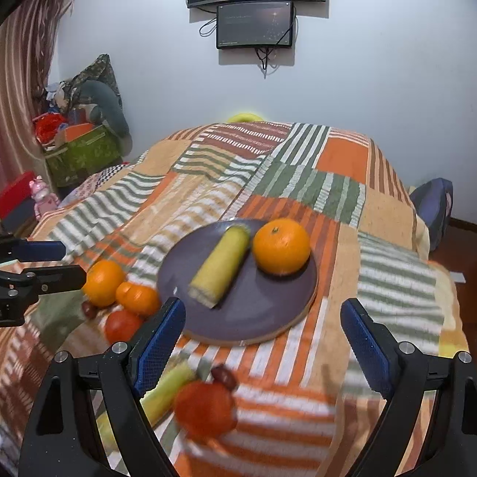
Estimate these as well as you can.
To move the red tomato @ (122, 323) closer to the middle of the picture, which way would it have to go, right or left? right
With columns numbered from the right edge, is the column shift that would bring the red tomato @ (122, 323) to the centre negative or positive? negative
